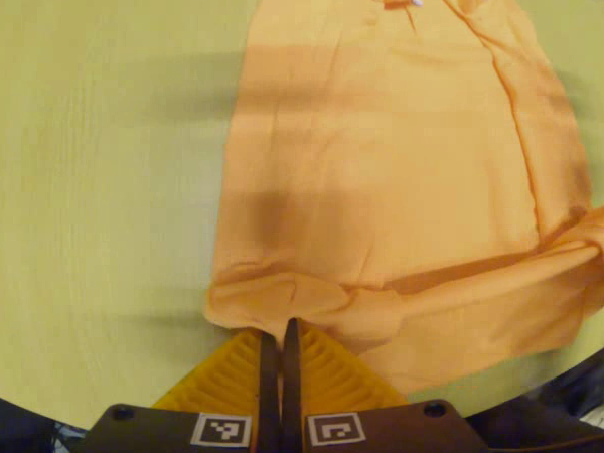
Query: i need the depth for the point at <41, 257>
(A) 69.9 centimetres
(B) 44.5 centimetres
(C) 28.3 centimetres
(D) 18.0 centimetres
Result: D
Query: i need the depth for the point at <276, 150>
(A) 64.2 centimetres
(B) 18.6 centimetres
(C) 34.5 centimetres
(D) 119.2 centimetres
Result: B
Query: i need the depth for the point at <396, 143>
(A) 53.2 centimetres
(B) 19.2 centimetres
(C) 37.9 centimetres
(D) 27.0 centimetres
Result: B
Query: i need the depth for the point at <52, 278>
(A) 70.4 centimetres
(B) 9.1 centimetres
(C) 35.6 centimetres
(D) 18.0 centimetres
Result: D
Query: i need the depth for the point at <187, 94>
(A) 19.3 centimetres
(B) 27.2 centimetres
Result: A
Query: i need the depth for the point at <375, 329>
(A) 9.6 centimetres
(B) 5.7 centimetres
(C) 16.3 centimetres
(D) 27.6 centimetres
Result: C
